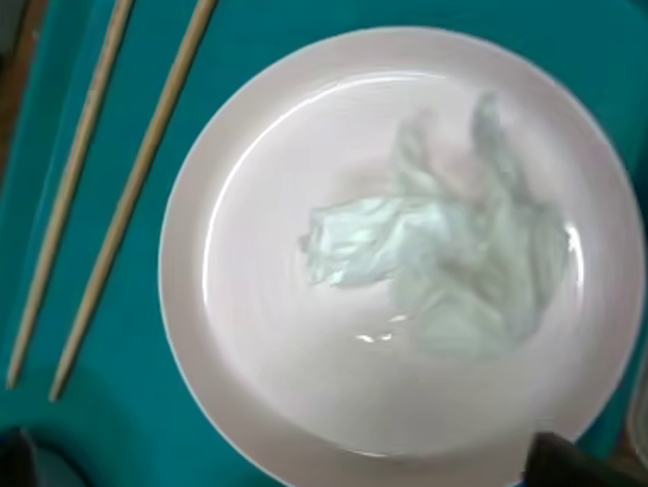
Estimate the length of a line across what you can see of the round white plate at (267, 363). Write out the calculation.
Physical span: about 18.9 cm
Edge pixels: (207, 418), (593, 118)
Span in pixels = sqrt((593 - 207)^2 + (418 - 118)^2) = 489 px
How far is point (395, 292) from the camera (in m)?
0.226
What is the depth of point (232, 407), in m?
0.243
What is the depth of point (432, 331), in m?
0.219
